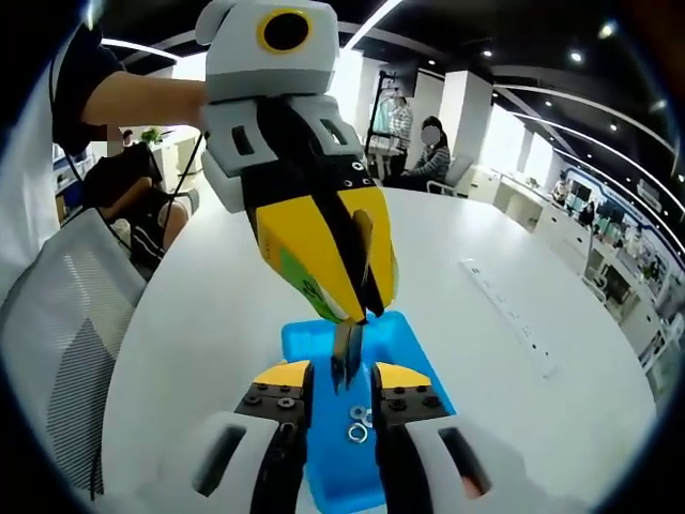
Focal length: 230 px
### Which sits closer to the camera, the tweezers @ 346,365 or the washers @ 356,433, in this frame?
the tweezers

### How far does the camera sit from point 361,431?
16.1 centimeters

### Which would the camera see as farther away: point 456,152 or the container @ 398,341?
point 456,152

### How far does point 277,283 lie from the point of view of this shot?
31.1 centimeters

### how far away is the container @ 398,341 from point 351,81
420.2 centimeters

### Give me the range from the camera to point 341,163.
9.3 centimeters

